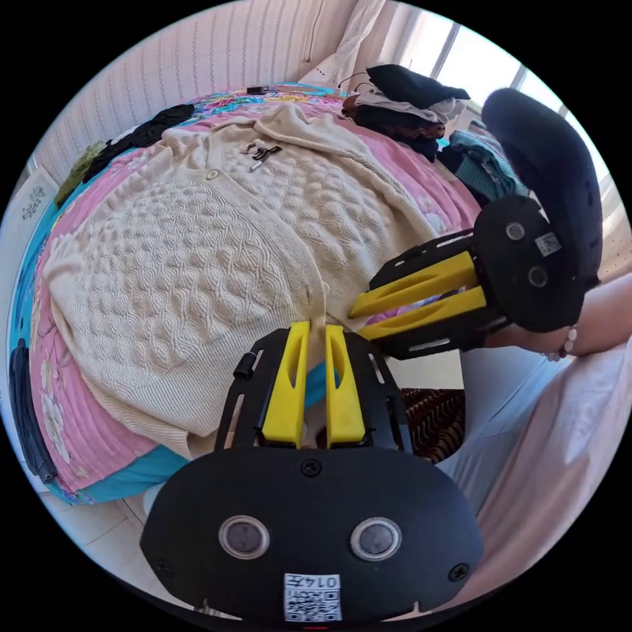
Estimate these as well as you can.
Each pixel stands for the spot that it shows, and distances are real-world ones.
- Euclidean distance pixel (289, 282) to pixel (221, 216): 13.3 cm.
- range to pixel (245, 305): 17.0 cm.
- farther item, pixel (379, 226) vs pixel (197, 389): Pixel (379, 226).
